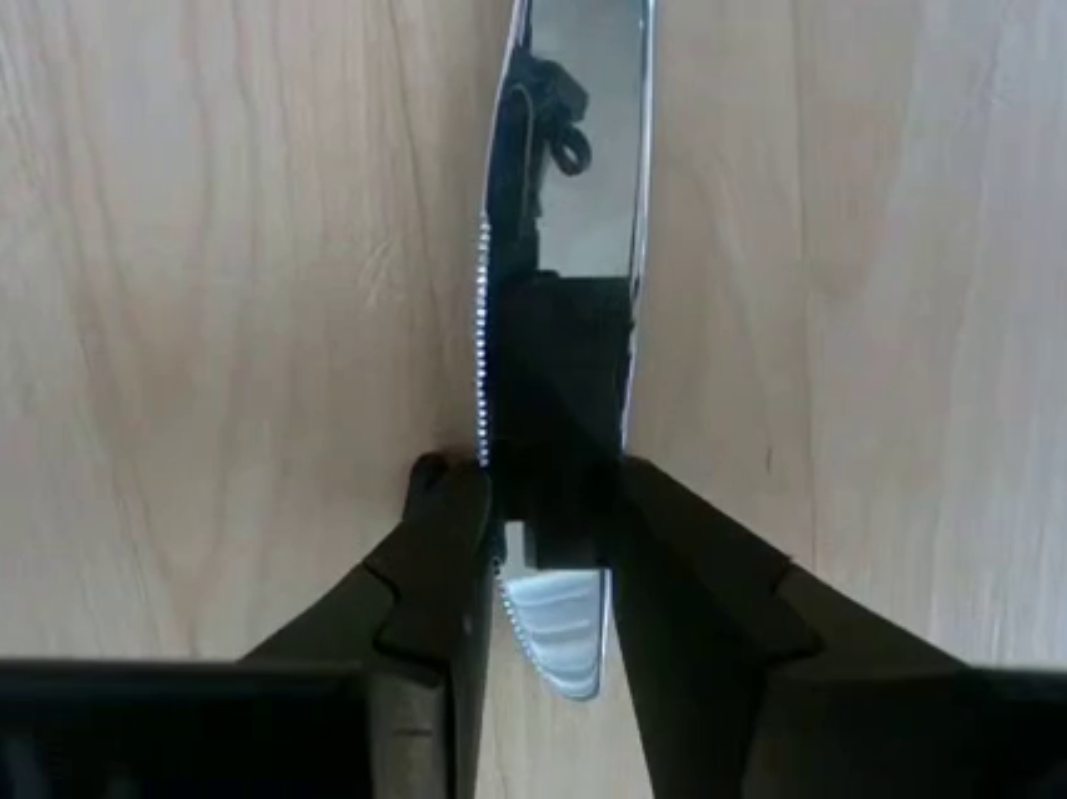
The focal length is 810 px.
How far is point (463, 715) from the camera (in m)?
0.07
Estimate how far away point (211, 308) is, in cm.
9.9
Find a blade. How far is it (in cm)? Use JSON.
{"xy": [568, 148], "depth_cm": 9.2}
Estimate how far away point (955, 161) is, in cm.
9.6
